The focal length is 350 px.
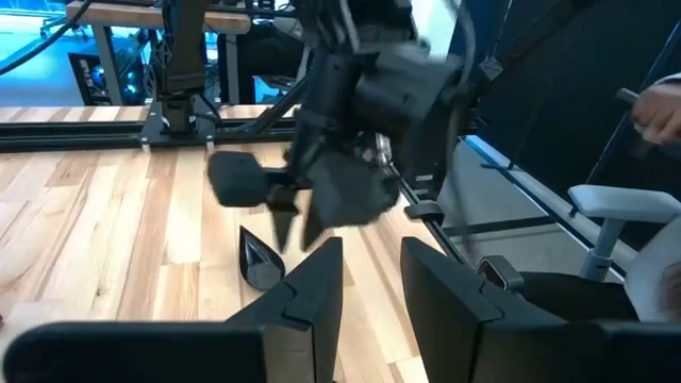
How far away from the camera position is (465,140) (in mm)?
2752

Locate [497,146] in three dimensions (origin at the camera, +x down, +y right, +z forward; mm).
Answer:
(-356, 1132, 2513)

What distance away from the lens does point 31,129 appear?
1.955 ft

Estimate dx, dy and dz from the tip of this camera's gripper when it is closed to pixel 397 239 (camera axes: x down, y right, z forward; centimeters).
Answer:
(4.4, 6.7, 37.8)

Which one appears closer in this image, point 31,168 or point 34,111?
point 31,168

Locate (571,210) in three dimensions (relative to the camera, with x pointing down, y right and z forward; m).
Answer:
(0.091, 1.373, 2.048)

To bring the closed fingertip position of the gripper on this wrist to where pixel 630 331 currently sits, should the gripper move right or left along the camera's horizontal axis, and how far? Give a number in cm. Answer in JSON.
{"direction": "right", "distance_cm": 2.0}

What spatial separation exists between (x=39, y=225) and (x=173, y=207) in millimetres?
158

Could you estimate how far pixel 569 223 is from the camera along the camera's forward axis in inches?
76.56

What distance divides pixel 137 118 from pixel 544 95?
2216 mm

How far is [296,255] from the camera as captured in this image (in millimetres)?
442

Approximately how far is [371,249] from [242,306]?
183mm

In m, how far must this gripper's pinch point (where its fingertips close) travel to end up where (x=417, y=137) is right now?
0.140

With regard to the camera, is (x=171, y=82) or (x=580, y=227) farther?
(x=580, y=227)

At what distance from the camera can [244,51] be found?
1.987 metres

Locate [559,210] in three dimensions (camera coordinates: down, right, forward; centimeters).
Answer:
(9.0, 128.8, 203.5)

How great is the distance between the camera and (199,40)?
50.6 cm

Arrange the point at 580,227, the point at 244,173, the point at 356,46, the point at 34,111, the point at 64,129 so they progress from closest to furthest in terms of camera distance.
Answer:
the point at 356,46
the point at 244,173
the point at 64,129
the point at 34,111
the point at 580,227

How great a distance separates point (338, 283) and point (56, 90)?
11.395ft

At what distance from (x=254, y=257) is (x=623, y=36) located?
83.09 inches

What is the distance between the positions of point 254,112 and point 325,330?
0.752 m

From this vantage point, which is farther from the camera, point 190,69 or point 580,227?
point 580,227

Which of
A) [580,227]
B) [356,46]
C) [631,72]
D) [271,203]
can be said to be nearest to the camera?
[356,46]

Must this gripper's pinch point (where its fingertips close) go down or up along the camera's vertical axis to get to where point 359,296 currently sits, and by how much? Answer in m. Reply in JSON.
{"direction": "down", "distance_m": 0.099}

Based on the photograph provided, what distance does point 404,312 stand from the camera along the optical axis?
39.1 cm

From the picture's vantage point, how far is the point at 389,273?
1.428ft

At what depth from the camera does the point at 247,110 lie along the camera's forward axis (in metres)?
0.776
